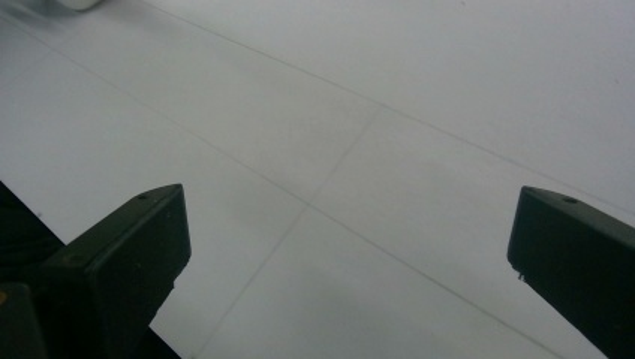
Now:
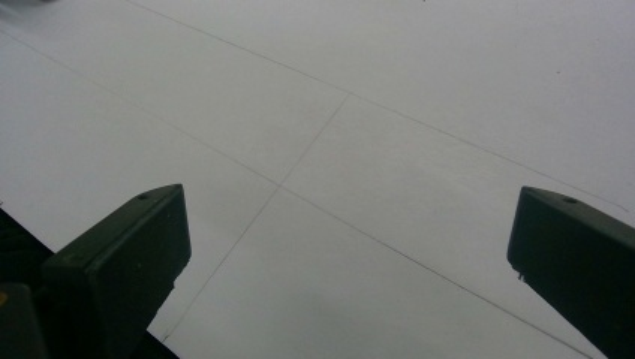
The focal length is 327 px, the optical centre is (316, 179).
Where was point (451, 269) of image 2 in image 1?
[490, 302]
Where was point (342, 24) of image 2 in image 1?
[373, 31]
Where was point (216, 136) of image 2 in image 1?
[243, 150]
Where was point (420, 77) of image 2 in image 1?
[457, 88]
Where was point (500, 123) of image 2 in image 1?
[546, 140]
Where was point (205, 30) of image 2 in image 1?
[234, 39]
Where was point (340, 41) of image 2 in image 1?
[372, 49]
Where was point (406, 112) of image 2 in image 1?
[442, 127]
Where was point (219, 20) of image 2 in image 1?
[248, 28]
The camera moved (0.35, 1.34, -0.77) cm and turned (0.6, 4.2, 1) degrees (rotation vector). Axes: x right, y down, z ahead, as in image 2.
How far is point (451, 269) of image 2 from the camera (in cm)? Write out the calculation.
Same point in image 1: (490, 302)
Lens distortion: small
Corrected for the turn = (490, 302) rotated by (-0.6, -4.2, -1) degrees = (463, 299)
Disparity in y = 299 − 269 = 30 px
Pixels from centre = 299 − 179 = 120 px
Depth = (focal length × move down − pixels from centre × move ahead) / disparity = (327 × 1.34 − 120 × (-0.77)) / 30 = (438.18 − (-92.4)) / 30 = 530.58 / 30 = 17.7 cm
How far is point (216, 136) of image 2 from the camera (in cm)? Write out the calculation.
Same point in image 1: (243, 150)
Lens distortion: small
Corrected for the turn = (243, 150) rotated by (-0.6, -4.2, -1) degrees = (217, 154)
Disparity in y = 154 − 136 = 18 px
Pixels from centre = 154 − 179 = -25 px
Depth = (focal length × move down − pixels from centre × move ahead) / disparity = (327 × 1.34 − (-25) × (-0.77)) / 18 = (438.18 − 19.25) / 18 = 418.93 / 18 = 23.3 cm
